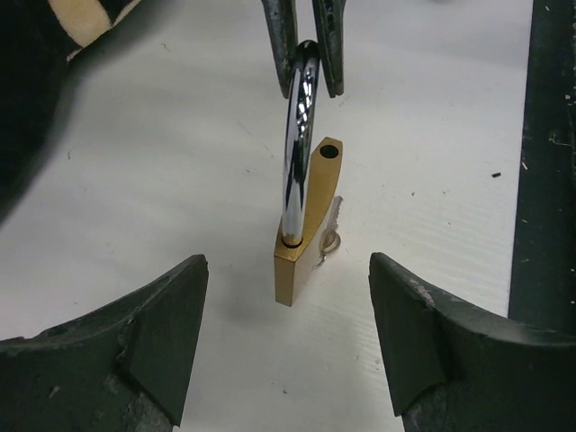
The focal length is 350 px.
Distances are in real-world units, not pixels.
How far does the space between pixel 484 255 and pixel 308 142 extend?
0.154 meters

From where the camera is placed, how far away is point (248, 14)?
343 millimetres

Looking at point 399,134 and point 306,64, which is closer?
point 306,64

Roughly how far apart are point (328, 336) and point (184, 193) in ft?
0.433

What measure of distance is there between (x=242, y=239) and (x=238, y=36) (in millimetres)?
214

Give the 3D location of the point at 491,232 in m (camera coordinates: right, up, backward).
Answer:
(0.120, -0.010, -0.210)

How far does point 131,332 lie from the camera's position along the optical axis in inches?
3.04

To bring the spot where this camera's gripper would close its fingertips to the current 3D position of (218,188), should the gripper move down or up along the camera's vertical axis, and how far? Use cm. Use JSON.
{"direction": "up", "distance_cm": 3.7}

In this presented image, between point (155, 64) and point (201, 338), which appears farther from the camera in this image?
point (155, 64)

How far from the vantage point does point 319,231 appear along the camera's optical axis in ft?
0.510

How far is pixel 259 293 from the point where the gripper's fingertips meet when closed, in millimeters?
57

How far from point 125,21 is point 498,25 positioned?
356 mm

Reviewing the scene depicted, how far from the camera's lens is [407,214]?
0.219 m

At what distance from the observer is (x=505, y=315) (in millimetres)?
186

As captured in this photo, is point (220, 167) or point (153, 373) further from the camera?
point (220, 167)

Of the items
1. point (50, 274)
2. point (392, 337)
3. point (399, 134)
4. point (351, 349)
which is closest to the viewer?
point (392, 337)

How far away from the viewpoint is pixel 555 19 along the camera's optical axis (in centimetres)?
33.9

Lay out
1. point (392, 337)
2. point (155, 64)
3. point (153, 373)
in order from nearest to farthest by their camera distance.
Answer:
1. point (153, 373)
2. point (392, 337)
3. point (155, 64)

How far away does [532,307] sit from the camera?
0.202m

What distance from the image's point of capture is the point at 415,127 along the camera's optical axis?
25.7cm

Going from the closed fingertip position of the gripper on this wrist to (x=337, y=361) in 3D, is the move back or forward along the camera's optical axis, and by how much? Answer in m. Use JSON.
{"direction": "forward", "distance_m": 0.028}

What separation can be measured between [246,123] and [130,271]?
0.134 metres

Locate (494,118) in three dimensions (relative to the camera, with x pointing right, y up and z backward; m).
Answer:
(0.149, 0.072, -0.258)

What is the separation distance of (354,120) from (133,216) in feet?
0.557

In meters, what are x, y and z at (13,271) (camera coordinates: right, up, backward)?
(-0.172, -0.034, -0.213)

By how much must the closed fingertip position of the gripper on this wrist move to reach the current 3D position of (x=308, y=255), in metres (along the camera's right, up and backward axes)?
(0.009, 0.002, 0.001)

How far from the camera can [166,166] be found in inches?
9.81
